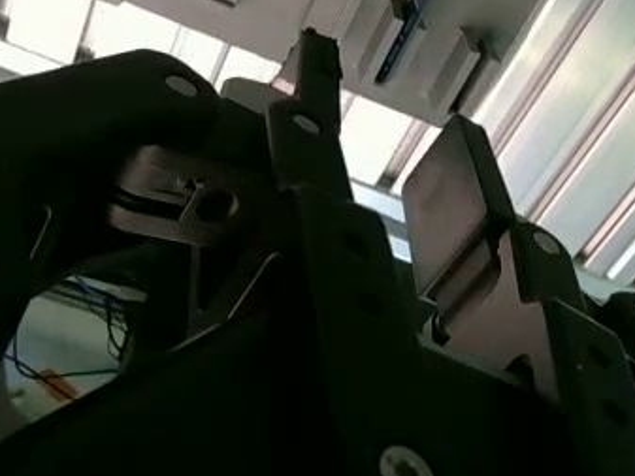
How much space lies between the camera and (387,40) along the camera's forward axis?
0.995ft

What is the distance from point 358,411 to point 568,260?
0.067 m

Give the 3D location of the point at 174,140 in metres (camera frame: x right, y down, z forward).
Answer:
(-0.021, -0.014, 0.107)

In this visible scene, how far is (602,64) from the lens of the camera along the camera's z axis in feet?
1.110

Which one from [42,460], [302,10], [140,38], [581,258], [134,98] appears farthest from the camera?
[581,258]

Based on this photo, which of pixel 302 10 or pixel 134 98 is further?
pixel 302 10

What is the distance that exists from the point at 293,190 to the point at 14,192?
3.4 centimetres

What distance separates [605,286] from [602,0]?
6.63 inches

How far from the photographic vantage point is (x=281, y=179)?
0.106m

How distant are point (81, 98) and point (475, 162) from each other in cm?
7.7

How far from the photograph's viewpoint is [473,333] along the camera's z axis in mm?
121

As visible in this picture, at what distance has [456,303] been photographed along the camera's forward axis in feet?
0.430

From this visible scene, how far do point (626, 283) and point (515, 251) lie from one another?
326 mm

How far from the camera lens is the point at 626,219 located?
39.0 centimetres

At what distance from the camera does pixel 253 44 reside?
0.329m

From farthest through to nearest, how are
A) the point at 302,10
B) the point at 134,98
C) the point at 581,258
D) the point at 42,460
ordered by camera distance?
1. the point at 581,258
2. the point at 302,10
3. the point at 134,98
4. the point at 42,460

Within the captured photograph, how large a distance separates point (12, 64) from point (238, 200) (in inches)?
11.28

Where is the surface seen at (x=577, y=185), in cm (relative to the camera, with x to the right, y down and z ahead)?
(13.3, -2.7, 37.9)

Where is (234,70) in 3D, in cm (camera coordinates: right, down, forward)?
(-3.9, -7.9, 34.7)

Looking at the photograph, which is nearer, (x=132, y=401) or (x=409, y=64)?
(x=132, y=401)

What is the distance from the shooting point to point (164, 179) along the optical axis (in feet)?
0.342

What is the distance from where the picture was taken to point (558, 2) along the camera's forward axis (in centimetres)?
32.0

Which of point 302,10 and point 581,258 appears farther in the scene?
point 581,258
